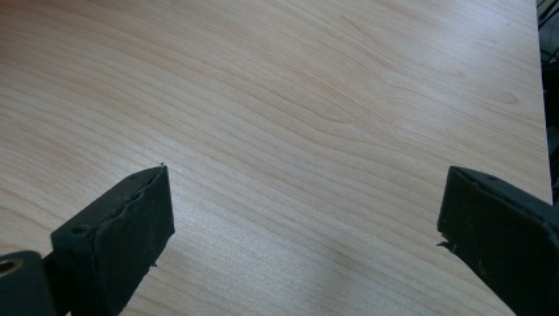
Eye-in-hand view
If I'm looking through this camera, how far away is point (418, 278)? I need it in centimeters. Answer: 13.6 cm.
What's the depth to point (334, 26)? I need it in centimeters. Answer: 21.2 cm.
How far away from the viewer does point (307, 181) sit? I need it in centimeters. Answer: 14.9 cm.
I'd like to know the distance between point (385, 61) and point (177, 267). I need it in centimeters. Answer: 18.6 cm.
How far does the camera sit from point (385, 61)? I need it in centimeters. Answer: 20.5 cm.
